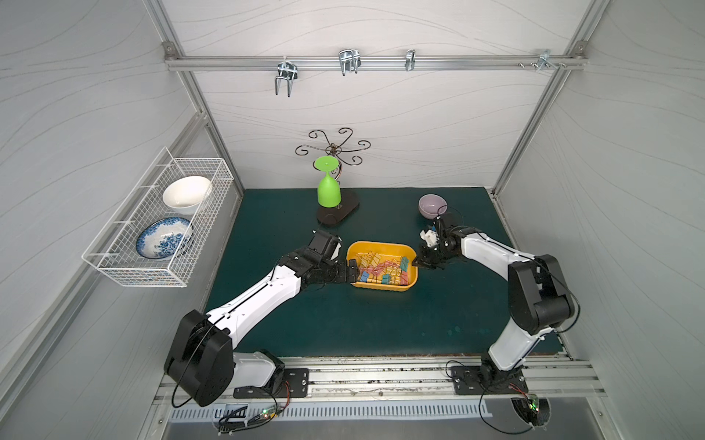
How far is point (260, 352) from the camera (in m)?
0.662
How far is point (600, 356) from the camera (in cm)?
75.8
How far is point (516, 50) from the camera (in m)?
0.835
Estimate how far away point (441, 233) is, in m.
0.795
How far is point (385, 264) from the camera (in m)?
0.969
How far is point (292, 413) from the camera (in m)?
0.706
